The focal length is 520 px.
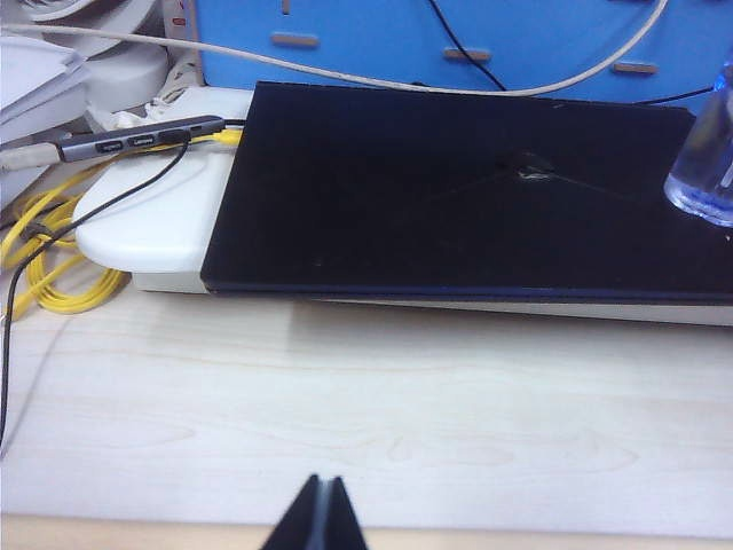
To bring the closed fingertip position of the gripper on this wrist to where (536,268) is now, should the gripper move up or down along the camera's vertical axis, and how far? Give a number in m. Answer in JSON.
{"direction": "up", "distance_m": 0.042}

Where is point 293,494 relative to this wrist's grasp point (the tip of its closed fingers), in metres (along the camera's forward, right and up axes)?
(0.144, -0.028, -0.062)

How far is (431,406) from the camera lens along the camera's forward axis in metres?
0.282

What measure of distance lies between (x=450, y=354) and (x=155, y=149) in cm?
23.9

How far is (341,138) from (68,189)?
0.611ft

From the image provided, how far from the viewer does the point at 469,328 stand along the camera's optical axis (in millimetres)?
329

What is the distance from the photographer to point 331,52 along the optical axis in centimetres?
46.3

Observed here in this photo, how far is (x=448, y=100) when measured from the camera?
417 millimetres

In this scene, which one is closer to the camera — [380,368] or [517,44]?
[380,368]

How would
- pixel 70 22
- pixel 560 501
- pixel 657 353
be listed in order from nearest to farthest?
1. pixel 560 501
2. pixel 657 353
3. pixel 70 22

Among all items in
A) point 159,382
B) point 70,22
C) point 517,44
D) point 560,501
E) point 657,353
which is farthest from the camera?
point 70,22

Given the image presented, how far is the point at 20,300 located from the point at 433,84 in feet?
1.200

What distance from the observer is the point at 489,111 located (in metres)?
0.405

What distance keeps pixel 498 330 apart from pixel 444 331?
0.115ft

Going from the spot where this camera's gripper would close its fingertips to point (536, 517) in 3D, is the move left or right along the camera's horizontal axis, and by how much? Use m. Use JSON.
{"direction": "right", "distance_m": 0.083}

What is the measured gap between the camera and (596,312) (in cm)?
30.0

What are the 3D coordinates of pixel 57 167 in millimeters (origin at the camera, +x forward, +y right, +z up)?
(382, -233, 79)

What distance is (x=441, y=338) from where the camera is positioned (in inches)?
12.63

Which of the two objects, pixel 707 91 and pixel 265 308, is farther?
pixel 707 91

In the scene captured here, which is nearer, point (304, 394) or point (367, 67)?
point (304, 394)

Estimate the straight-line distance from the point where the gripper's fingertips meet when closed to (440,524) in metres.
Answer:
0.161

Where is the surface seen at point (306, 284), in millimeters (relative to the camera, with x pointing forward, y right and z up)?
(229, -31, -4)

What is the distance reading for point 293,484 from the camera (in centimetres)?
24.2

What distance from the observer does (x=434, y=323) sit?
1.077 feet

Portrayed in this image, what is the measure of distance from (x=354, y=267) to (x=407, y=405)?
8.8 centimetres

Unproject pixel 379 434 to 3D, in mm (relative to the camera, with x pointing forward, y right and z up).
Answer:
(265, 2, -81)

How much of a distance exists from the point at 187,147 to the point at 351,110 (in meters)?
0.120
